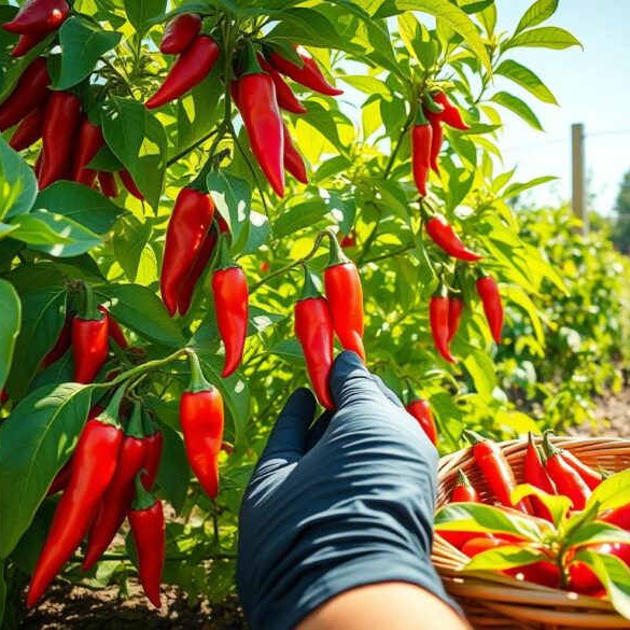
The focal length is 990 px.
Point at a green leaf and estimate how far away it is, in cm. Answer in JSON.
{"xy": [36, 453], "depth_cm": 53.3}
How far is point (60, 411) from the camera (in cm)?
54.5
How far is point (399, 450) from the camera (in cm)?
57.5
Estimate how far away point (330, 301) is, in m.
0.65
